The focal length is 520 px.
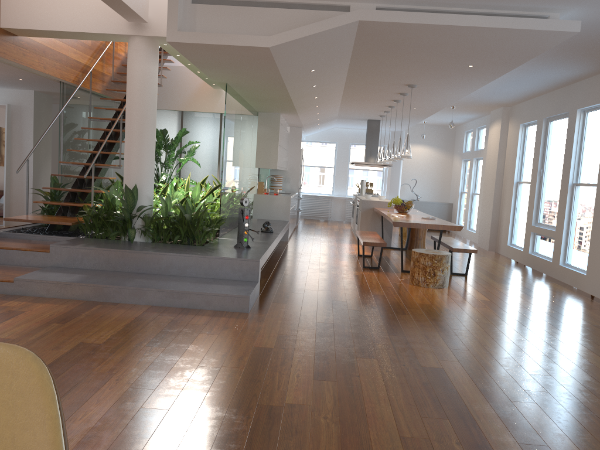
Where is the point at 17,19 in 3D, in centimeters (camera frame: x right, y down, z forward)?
(-302, -220, 556)

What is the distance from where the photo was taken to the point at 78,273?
4929 millimetres

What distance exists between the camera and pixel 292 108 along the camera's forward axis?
27.6ft

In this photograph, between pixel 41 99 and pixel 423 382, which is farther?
pixel 41 99

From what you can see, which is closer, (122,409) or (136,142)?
(122,409)

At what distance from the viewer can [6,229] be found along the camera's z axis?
19.7 ft

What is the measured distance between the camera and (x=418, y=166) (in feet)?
44.8

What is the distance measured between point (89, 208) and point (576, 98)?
21.1 feet

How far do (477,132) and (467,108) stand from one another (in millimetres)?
1688

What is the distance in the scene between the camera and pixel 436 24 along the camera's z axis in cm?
429

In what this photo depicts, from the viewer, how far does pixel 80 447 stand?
222 centimetres

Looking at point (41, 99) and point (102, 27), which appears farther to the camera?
point (41, 99)

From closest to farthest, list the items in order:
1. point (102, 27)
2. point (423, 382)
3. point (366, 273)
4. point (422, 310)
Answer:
1. point (423, 382)
2. point (422, 310)
3. point (102, 27)
4. point (366, 273)

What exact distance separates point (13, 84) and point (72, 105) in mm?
1634

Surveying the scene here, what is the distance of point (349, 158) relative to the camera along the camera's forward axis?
14.4 meters

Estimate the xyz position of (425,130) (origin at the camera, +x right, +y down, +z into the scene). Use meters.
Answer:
(3.26, -2.45, 13.55)

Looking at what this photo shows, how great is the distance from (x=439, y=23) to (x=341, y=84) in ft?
10.1

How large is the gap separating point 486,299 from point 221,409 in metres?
3.87

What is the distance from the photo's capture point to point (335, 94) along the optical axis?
26.5 feet

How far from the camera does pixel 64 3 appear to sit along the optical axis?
18.1 ft

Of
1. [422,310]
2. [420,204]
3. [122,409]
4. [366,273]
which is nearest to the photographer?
[122,409]

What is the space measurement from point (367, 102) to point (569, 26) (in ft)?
16.1

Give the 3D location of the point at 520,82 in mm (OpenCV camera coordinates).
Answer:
(3099, -2004, 7300)
